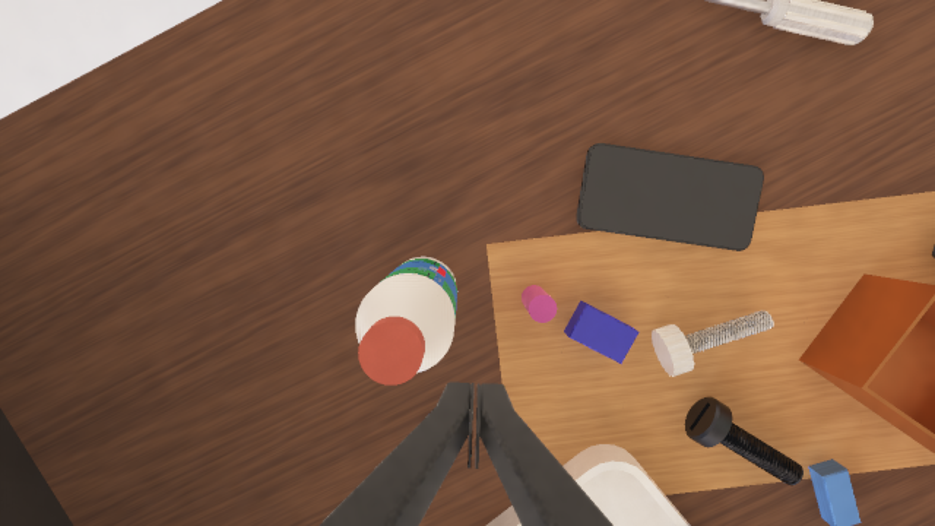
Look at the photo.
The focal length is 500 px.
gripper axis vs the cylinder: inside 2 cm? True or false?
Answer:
false
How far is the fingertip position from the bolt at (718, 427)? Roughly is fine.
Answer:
about 31 cm
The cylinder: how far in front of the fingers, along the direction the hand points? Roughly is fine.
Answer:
about 21 cm
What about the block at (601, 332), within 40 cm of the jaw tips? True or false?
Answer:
true
